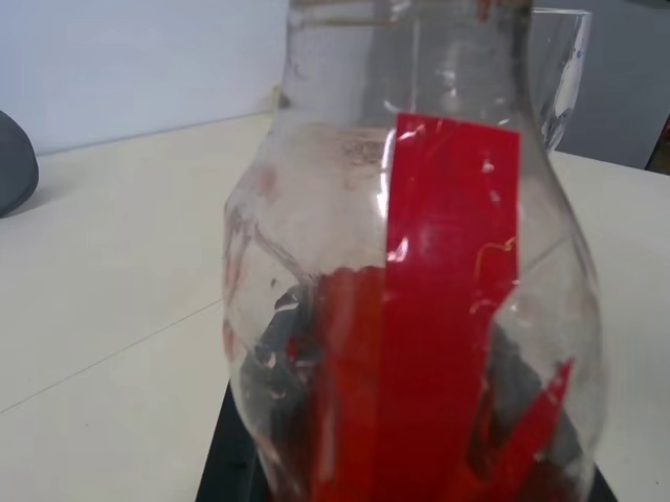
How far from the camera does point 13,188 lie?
34.1 centimetres

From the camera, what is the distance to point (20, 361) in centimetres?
22.7

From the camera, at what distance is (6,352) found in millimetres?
232

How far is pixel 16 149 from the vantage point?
1.119ft

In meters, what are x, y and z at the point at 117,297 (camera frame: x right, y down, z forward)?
(-0.146, 0.030, 0.277)

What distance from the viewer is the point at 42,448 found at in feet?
0.608

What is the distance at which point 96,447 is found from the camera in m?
0.187

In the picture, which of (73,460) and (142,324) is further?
(142,324)

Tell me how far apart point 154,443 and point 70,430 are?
0.138 feet

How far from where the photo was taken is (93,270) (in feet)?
0.998

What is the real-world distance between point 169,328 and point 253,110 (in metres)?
0.586

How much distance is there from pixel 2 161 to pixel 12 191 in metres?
0.026

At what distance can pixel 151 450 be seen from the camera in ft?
0.613

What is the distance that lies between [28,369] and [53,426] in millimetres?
47

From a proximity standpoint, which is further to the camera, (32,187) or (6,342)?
(32,187)

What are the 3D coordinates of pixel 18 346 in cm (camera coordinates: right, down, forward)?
(-18.4, 5.5, 23.6)
